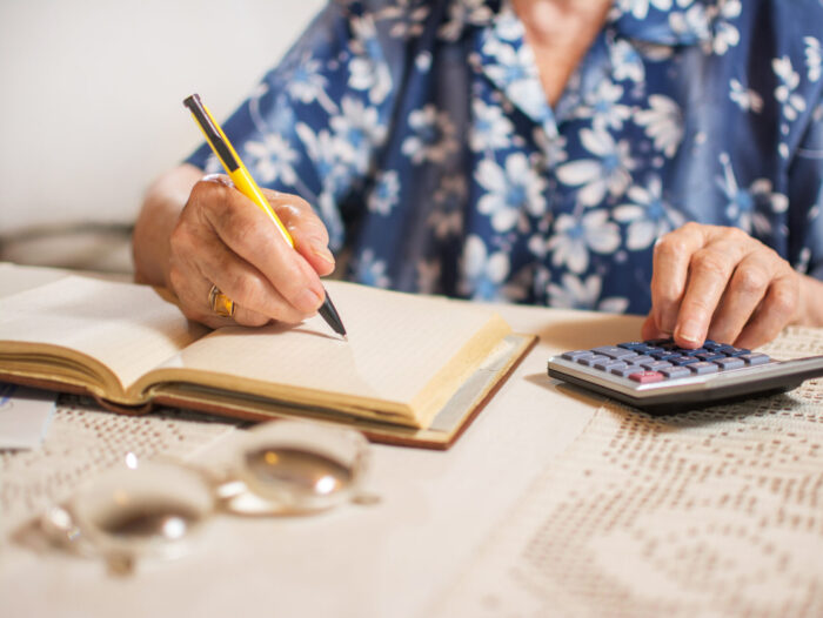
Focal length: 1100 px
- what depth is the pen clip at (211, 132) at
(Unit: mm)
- roughly 534 millimeters
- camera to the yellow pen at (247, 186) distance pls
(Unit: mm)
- roughly 540 millimeters
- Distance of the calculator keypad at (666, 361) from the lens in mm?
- roughly 498 millimeters
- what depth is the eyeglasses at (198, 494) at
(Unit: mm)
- roughly 402 millimeters
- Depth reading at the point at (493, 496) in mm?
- roughly 420 millimeters
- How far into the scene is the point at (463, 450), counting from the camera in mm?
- roughly 453 millimeters
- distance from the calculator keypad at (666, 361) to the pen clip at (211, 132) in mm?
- roughly 242 millimeters
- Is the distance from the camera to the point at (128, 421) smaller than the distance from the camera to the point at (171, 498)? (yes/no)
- no
